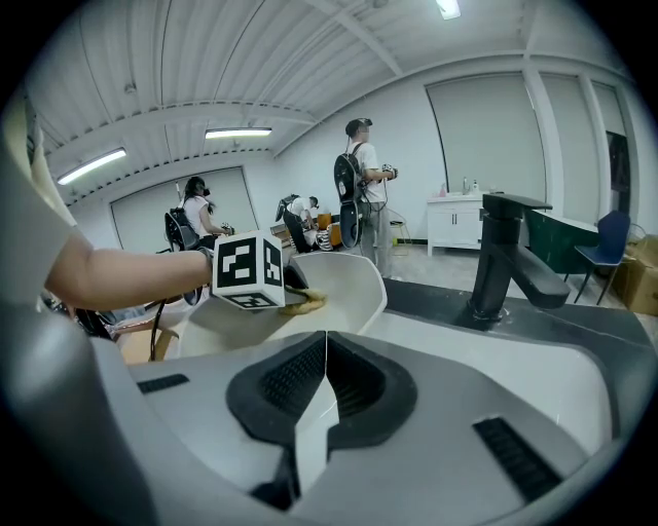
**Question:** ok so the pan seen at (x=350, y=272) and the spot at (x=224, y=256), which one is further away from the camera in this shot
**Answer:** I think the pan seen at (x=350, y=272).

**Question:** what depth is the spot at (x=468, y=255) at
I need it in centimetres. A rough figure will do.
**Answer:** I'd estimate 167 centimetres.

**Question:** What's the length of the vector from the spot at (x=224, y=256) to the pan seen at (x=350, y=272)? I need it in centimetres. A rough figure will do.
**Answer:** ~22 centimetres

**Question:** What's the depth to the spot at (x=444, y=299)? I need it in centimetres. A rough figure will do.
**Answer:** The spot at (x=444, y=299) sits about 25 centimetres away.

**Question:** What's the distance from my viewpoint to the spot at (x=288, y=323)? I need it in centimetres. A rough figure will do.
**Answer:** Roughly 30 centimetres.

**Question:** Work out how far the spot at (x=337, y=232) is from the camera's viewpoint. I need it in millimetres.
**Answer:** About 2978 millimetres.

